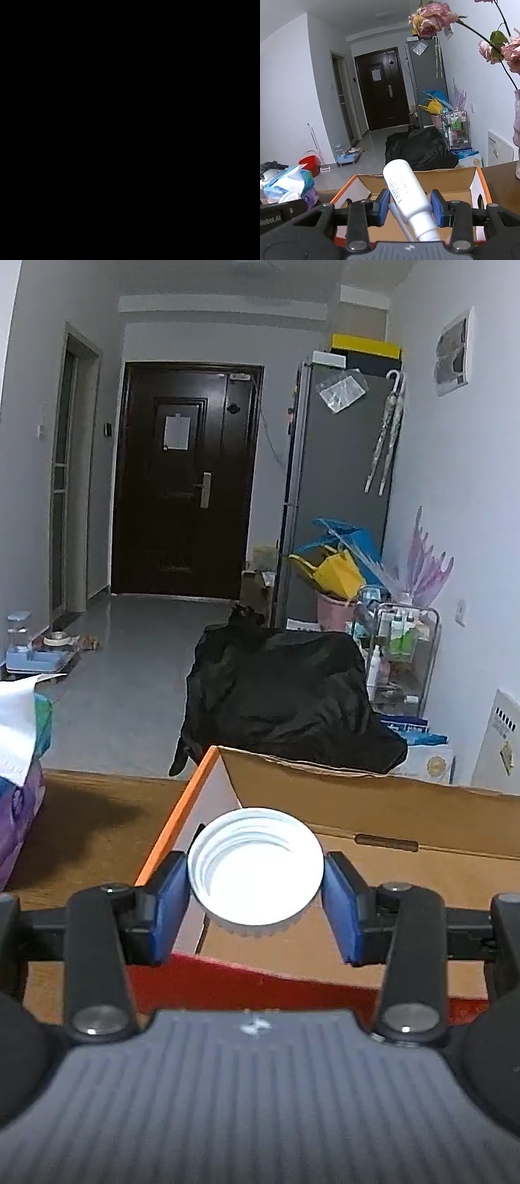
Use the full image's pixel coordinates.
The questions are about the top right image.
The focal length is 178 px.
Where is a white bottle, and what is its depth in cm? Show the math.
Location: (405, 189)
Edges: (398, 210), (425, 195)
Span in the image = √((425 − 398)² + (210 − 195)²) = 31 px
Physical span ≈ 2.3 cm
Depth = focal length × physical span ÷ span in the image = 178 × 2.3 ÷ 31 = 13.2 cm
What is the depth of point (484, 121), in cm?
142.9
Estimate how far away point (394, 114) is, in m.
4.630
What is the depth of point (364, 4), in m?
2.265
